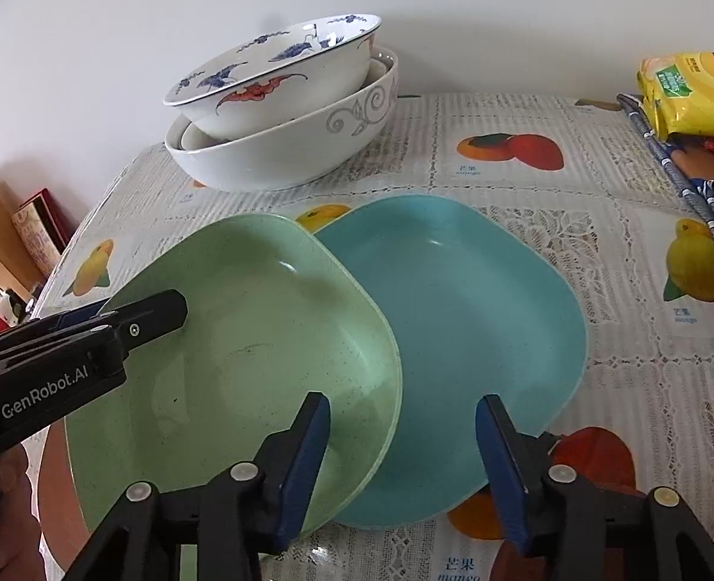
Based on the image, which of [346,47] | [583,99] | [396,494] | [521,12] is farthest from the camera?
[583,99]

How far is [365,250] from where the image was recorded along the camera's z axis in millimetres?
199

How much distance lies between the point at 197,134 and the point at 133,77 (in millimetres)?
254

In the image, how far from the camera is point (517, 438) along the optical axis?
8.2 centimetres

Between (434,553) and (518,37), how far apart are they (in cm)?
42.1

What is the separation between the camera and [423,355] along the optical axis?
165 mm

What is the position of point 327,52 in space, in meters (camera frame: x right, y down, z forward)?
(-0.022, -0.144, 0.190)

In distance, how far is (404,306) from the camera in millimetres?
182

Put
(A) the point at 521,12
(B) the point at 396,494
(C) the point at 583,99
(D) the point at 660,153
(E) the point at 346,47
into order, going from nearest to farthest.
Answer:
(B) the point at 396,494 → (E) the point at 346,47 → (D) the point at 660,153 → (A) the point at 521,12 → (C) the point at 583,99

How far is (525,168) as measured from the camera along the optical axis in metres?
0.236

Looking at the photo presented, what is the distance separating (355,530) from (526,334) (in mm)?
115

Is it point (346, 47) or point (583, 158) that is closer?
point (346, 47)

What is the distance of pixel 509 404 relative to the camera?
0.458ft

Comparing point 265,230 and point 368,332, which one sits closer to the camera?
point 368,332

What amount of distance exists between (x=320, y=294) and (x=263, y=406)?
5.1cm

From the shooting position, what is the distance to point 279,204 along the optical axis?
0.875 feet

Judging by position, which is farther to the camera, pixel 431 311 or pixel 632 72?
pixel 632 72

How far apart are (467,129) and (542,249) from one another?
14.7cm

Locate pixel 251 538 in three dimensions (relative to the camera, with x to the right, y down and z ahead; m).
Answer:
(-0.023, 0.050, 0.061)

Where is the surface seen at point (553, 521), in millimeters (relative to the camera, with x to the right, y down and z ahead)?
(40, 48, 57)

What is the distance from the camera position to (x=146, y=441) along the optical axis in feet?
0.448

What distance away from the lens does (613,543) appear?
51mm

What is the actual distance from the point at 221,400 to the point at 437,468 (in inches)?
3.70
